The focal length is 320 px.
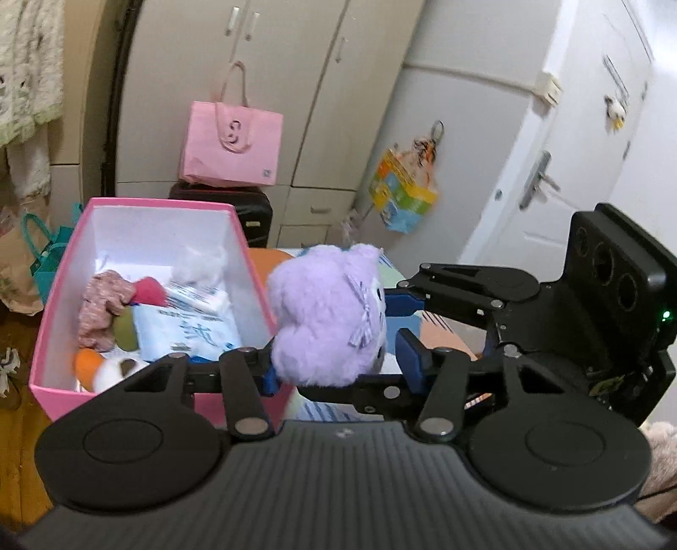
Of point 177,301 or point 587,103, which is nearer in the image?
point 177,301

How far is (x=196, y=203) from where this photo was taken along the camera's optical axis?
0.383 meters

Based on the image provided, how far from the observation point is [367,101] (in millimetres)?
1182

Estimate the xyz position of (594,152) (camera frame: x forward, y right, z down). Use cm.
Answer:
(91.4, 102.3, -44.0)

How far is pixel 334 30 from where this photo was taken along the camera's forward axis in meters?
0.921

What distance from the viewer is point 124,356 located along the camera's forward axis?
269mm

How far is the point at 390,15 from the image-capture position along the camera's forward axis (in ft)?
3.164

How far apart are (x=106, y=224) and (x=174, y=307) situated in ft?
0.486

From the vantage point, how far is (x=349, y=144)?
1.271 metres

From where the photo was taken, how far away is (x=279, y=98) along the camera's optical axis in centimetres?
100.1

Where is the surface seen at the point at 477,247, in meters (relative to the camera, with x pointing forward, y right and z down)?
(0.971, 0.448, -0.047)

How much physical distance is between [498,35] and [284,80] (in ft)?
2.509

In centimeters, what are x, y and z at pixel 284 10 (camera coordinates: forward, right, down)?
(79.4, -19.1, -83.8)

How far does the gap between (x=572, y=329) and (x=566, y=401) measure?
11.5cm

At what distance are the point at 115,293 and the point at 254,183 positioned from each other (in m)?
0.776

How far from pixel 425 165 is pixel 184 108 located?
0.849 metres

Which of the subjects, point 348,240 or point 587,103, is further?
point 348,240

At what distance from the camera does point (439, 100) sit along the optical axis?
1028mm

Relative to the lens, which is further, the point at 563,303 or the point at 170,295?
the point at 170,295

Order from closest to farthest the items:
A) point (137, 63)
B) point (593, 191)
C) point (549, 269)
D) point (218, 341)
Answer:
point (218, 341) < point (137, 63) < point (593, 191) < point (549, 269)

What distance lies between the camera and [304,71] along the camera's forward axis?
3.203ft

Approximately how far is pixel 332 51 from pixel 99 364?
116.6cm

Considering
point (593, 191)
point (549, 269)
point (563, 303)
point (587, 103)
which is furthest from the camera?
point (549, 269)
